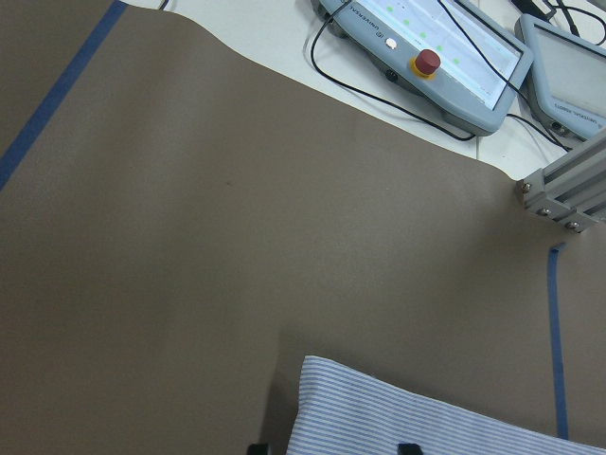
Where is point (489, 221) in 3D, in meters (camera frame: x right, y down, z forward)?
(0.157, -0.007, 0.372)

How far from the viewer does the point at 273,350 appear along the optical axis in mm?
262

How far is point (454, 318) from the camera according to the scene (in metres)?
0.318

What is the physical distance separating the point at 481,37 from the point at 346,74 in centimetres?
23.5

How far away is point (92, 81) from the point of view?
0.291m

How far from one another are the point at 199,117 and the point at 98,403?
19.2cm

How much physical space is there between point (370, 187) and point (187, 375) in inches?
7.51

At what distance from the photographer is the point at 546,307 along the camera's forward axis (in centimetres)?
35.6

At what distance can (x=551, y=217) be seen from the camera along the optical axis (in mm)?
392

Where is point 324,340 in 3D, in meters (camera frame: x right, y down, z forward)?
(0.013, 0.069, 0.276)

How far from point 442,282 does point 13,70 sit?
322mm

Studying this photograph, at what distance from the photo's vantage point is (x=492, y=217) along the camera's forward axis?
1.232 feet

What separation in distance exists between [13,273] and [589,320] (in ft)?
1.371

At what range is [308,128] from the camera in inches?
13.52

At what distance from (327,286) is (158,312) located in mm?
107

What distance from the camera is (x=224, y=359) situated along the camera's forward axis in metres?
0.249

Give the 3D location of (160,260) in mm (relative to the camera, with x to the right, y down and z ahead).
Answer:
(-84, 18, 260)

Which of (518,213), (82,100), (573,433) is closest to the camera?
(82,100)

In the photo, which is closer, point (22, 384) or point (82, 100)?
point (22, 384)

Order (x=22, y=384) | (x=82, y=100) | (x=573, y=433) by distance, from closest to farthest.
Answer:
(x=22, y=384)
(x=82, y=100)
(x=573, y=433)

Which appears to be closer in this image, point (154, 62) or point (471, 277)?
point (154, 62)

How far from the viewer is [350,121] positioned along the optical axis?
36.3cm
